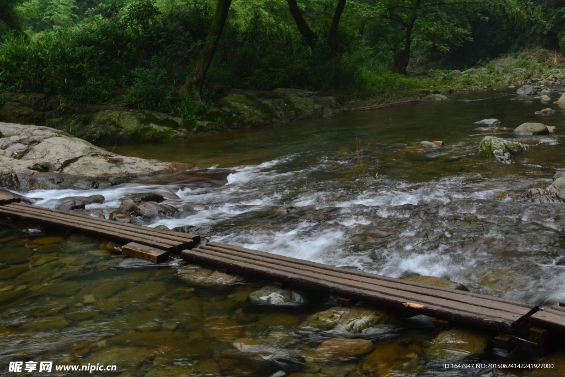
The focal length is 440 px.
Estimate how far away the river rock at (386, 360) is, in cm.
254.7
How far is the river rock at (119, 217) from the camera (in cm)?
577.0
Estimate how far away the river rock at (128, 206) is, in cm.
610.5
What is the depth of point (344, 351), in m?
2.684
